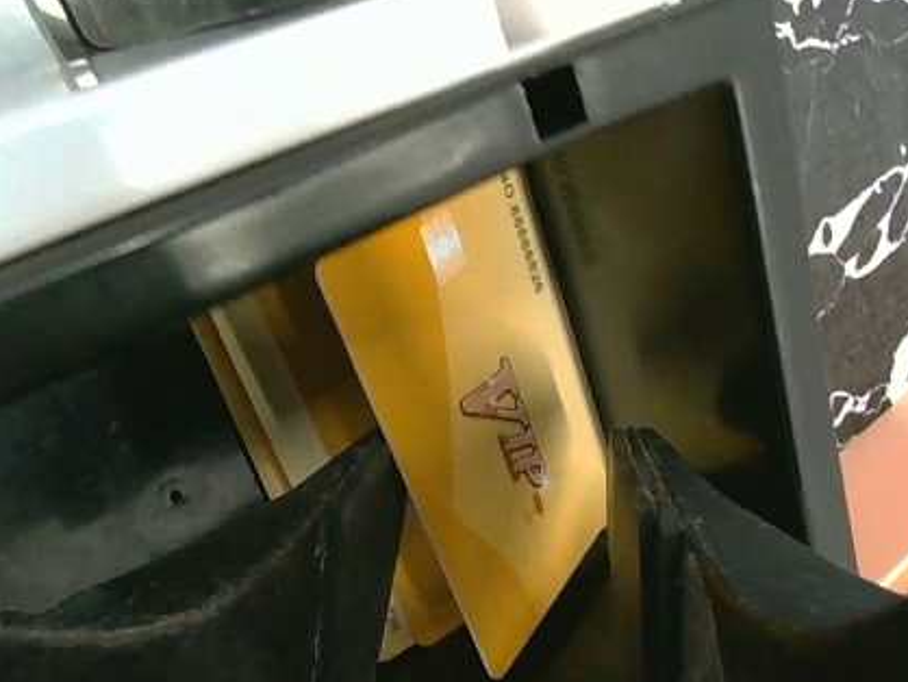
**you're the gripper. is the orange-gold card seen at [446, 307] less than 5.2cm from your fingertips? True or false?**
True.

